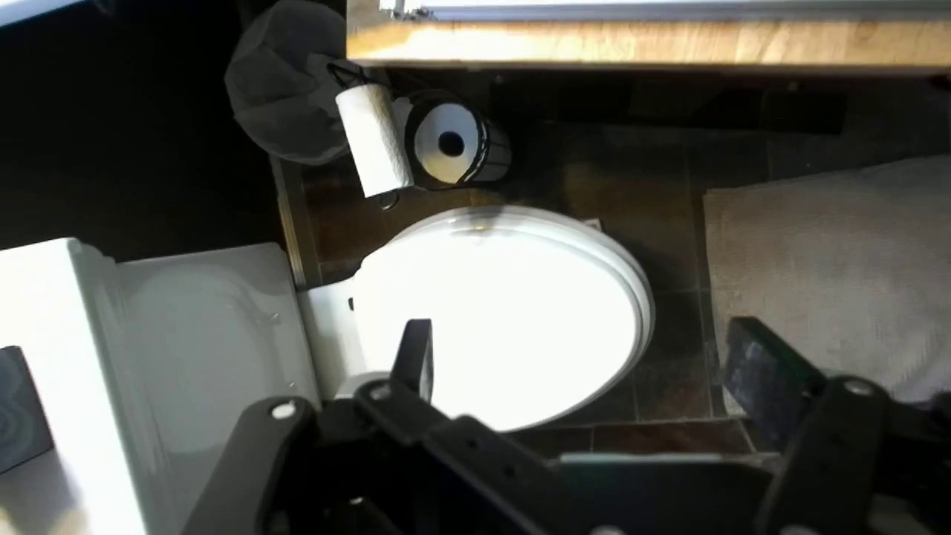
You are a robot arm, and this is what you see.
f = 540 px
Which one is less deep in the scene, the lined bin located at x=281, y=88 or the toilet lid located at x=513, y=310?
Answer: The toilet lid.
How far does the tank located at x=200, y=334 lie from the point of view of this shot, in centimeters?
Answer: 71.3 cm.
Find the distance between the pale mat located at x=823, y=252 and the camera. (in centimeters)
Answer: 104.6 cm.
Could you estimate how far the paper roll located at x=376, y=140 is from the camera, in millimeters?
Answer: 604 mm.
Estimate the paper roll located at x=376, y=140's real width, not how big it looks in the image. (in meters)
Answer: 0.057 m.
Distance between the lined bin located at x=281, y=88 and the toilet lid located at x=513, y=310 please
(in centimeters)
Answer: 66.7 cm.
